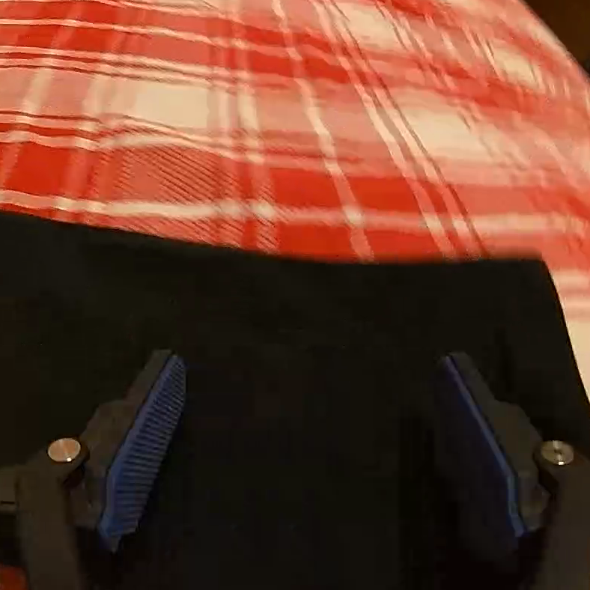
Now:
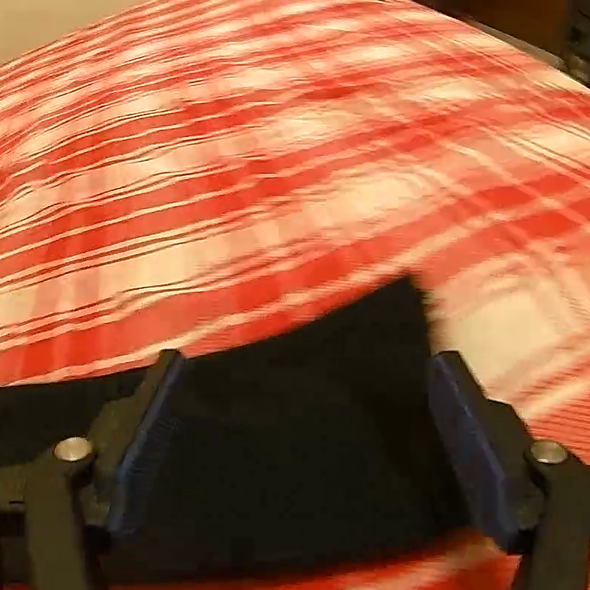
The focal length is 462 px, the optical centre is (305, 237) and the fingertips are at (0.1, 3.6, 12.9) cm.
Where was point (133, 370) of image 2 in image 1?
[106, 231]
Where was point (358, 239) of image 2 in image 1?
[423, 177]
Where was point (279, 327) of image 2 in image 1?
[327, 252]
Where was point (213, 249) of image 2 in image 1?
[242, 109]
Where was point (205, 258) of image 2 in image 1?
[230, 115]
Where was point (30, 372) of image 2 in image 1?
out of view
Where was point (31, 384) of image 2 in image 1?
out of view
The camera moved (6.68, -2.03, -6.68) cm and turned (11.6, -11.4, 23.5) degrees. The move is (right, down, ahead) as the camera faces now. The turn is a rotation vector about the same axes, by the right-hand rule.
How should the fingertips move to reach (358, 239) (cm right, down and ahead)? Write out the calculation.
In image 1: (423, 177)
Lens distortion: small
With the camera's turn undone = (423, 177) rotated by (-11.6, 11.4, -23.5) degrees = (505, 204)
Disparity in x = 505 - 358 = 147 px
Pixels from centre = 505 - 305 = 200 px
Depth = (focal length * move right - pixels from centre * move ahead) / disparity = (462 * 6.68 - 200 * (-6.68)) / 147 = (3086.16 - (-1336)) / 147 = 4422.16 / 147 = 30.1 cm
Right of the camera = (x - centre x) * depth / focal length = (358 - 305) * 30.1 / 462 = 3.5 cm
Down from the camera = (y - centre y) * depth / focal length = (239 - 237) * 30.1 / 462 = 0.1 cm
From the fingertips = (right, down, depth) - fingertips = (3.5, 0.1, 30.1) - (0.1, 3.6, 12.9) = (3.4, -3.5, 17.2) cm
Between the fingers? no
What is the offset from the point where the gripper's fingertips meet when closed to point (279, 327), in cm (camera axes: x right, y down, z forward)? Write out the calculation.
In image 1: (327, 252)
Lens distortion: small
With the camera's turn undone = (327, 252) rotated by (-11.6, 11.4, -23.5) degrees = (445, 317)
Disparity in x = 445 - 279 = 166 px
Pixels from centre = 445 - 305 = 140 px
Depth = (focal length * move right - pixels from centre * move ahead) / disparity = (462 * 6.68 - 140 * (-6.68)) / 166 = (3086.16 - (-935.2)) / 166 = 4021.36 / 166 = 24.2 cm
Right of the camera = (x - centre x) * depth / focal length = (279 - 305) * 24.2 / 462 = -1.4 cm
Down from the camera = (y - centre y) * depth / focal length = (327 - 237) * 24.2 / 462 = 4.7 cm
From the fingertips = (right, down, depth) - fingertips = (-1.4, 4.7, 24.2) - (0.1, 3.6, 12.9) = (-1.5, 1.1, 11.3) cm
Between the fingers? no
